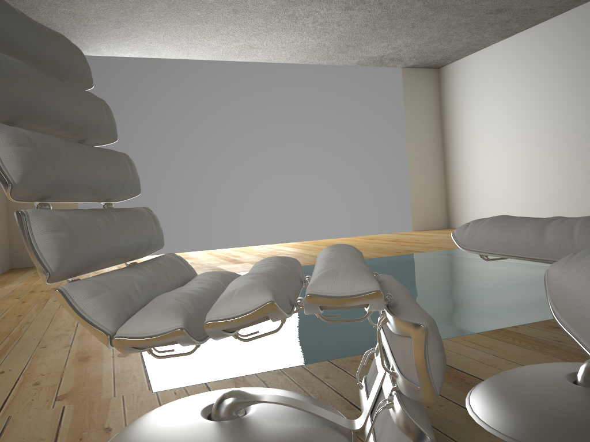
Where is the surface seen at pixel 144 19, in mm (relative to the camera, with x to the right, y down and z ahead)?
(-1504, -1857, 5097)

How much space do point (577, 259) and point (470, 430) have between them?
2.24 feet

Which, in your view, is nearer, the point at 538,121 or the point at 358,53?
the point at 538,121

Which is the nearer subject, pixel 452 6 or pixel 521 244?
pixel 521 244

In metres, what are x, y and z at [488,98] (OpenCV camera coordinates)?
(2.61, -1.44, 6.87)

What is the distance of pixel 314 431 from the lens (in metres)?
1.02

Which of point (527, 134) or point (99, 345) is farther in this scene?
point (527, 134)

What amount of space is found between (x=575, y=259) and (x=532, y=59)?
6422mm

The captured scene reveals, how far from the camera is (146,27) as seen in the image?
5318 millimetres

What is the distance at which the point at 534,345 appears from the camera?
1633 mm

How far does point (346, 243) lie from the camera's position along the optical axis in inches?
245

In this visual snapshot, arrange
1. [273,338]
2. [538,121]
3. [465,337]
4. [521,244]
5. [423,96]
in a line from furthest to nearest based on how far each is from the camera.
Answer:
1. [423,96]
2. [538,121]
3. [273,338]
4. [465,337]
5. [521,244]

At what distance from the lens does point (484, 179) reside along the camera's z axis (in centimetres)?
704

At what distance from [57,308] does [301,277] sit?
2177mm

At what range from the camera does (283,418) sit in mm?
1058

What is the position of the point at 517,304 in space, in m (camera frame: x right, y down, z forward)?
(0.98, 0.43, 2.24)

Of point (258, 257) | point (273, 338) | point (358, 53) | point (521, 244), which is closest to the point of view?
point (521, 244)

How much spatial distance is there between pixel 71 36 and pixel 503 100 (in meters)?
5.24

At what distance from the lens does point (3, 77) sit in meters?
0.89

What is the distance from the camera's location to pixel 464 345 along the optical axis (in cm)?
168

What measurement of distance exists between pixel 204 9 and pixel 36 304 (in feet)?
10.4

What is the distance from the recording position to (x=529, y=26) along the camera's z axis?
240 inches

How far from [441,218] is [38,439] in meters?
7.21
